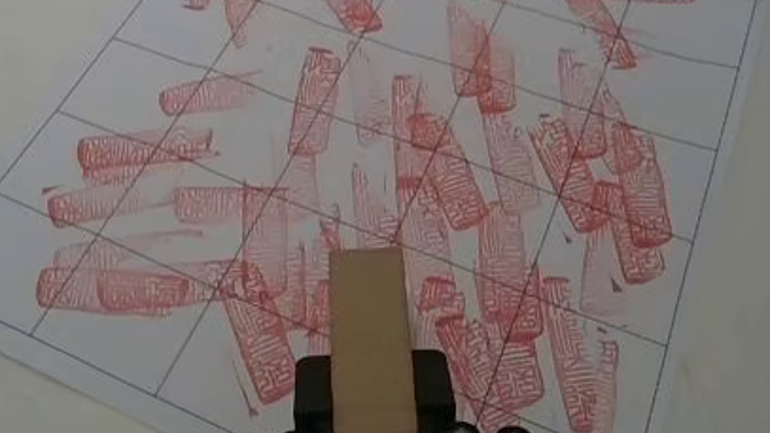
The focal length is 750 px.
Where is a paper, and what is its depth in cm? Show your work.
Location: (453, 31)
Edges: (92, 51), (706, 202)
Apparent span = sqrt((706 - 92)**2 + (202 - 51)**2) = 632 px
Physical span ~ 20.5 cm
Distance from the camera = focal length * physical span / apparent span = 750 * 20.5 / 632 = 24.3 cm
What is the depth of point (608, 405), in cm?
19.6
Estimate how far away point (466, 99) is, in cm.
24.1
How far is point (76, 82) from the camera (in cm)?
25.0
